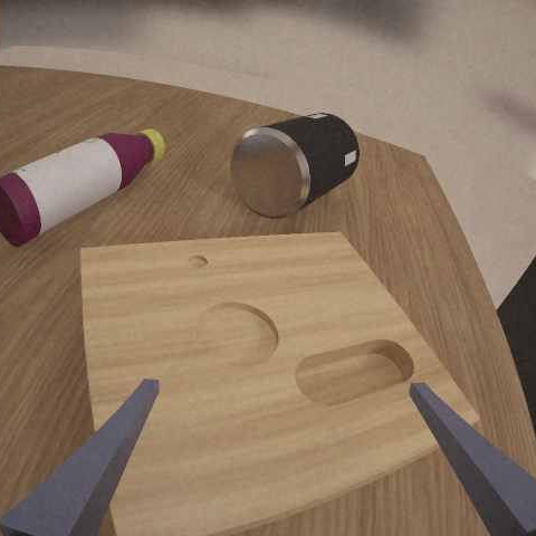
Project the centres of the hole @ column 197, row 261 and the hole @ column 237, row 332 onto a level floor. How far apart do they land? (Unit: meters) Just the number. 0.055
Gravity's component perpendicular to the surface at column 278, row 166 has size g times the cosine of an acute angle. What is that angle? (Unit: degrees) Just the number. 90
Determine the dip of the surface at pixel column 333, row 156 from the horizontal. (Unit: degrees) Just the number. 58
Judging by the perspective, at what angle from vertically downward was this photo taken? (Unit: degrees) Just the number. 51
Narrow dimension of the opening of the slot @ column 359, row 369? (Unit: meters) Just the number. 0.030
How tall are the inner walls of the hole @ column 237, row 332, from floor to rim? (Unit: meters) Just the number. 0.005
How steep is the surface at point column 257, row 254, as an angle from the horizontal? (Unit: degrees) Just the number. 0
